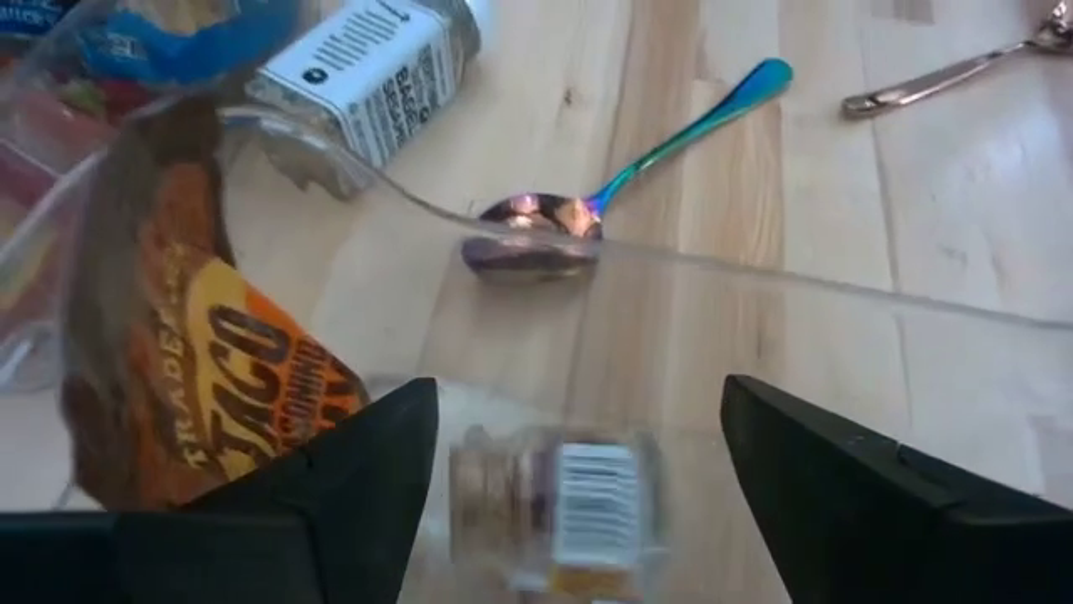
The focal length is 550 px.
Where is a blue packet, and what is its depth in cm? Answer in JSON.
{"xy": [131, 51], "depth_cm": 19.6}
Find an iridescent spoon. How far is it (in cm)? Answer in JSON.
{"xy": [508, 259], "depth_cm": 21.2}
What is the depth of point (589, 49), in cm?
27.9
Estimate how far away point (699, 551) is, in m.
0.170
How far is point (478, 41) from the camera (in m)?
0.252
